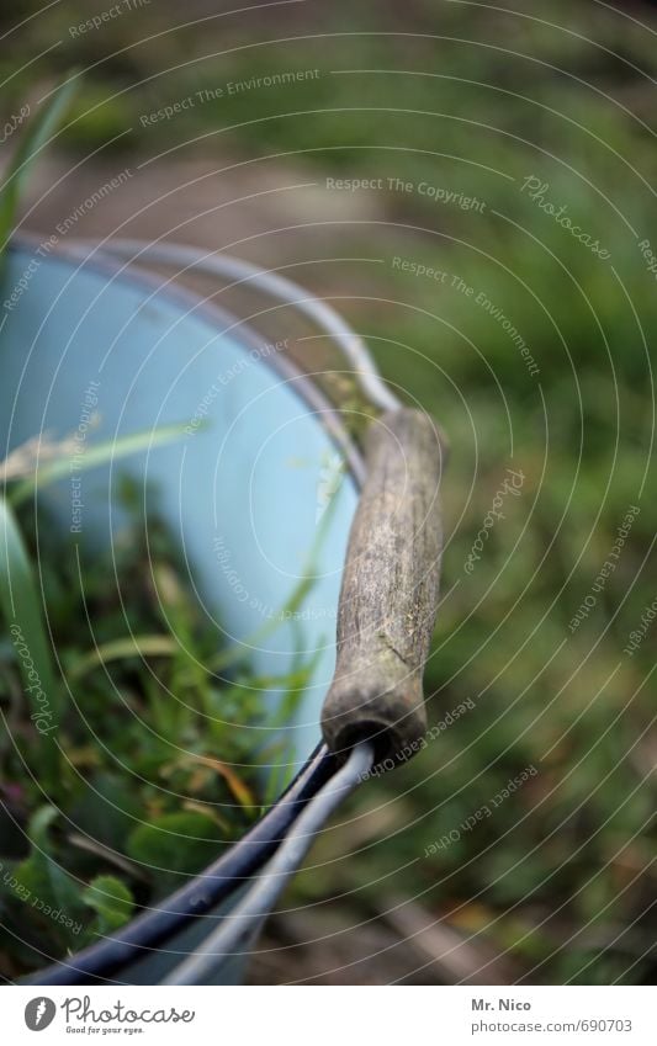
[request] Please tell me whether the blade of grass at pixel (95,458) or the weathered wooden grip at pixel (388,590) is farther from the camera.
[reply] the blade of grass
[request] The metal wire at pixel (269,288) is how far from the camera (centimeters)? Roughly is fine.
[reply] 51 centimeters
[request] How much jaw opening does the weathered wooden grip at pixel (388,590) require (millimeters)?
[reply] 23 millimeters
